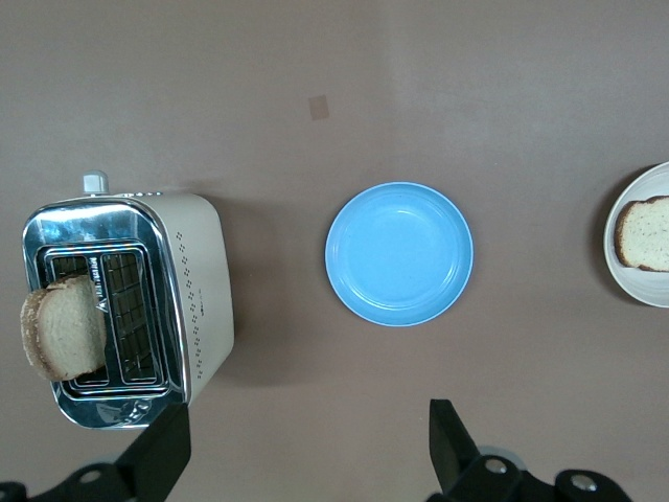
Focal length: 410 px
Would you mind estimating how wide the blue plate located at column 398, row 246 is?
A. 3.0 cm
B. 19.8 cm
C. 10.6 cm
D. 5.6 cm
B.

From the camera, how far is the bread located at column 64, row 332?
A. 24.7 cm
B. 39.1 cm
B.

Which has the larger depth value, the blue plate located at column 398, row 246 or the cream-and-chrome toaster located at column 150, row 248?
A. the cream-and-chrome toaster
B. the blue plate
B.

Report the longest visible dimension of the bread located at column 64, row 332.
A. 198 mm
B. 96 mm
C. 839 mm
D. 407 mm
B.

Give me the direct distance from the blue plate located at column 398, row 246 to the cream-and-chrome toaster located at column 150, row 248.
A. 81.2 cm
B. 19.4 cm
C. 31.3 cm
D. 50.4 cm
C.

